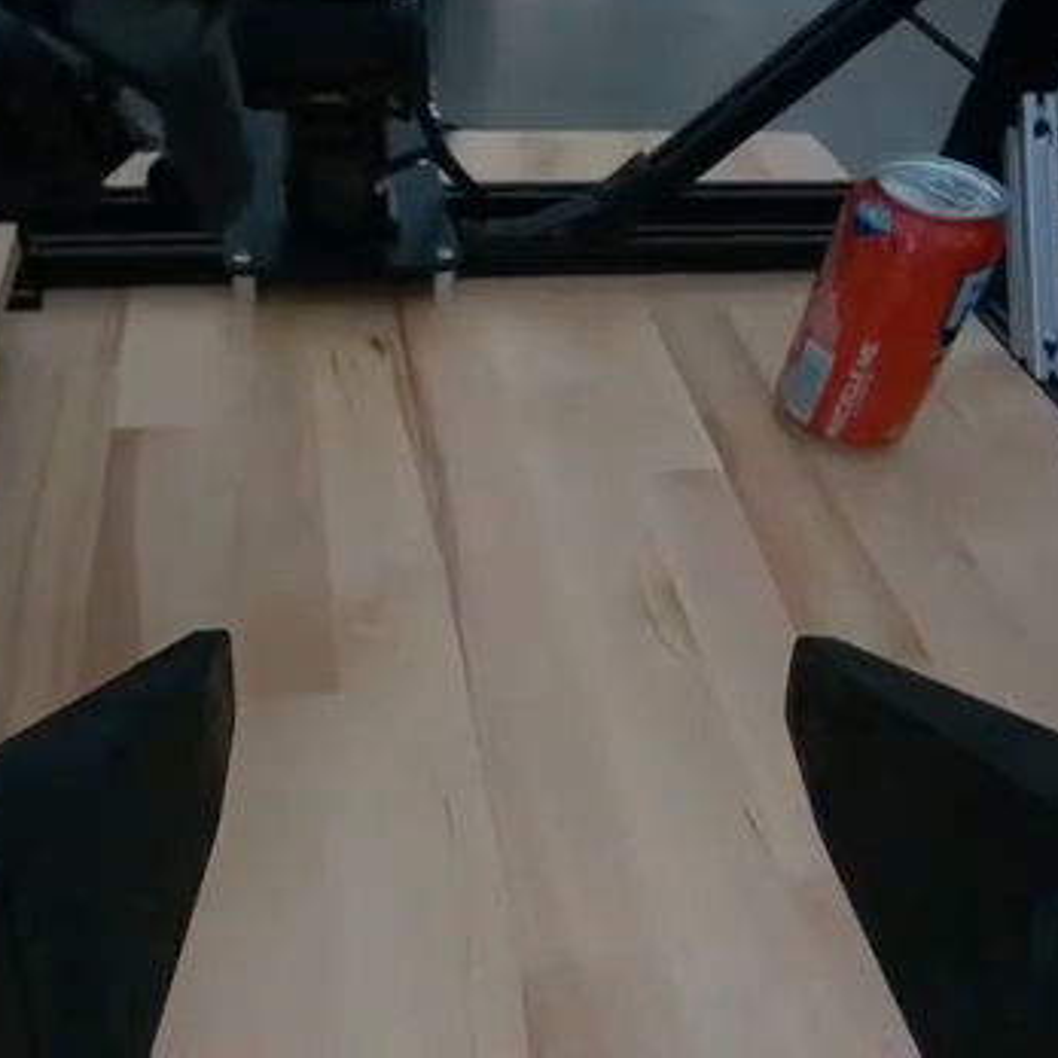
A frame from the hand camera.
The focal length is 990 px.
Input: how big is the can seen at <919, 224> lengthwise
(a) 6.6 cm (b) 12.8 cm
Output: b
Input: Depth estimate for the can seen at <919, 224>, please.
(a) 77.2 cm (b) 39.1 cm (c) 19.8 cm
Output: b
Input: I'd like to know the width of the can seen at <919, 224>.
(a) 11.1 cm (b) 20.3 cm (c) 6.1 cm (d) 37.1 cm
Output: c
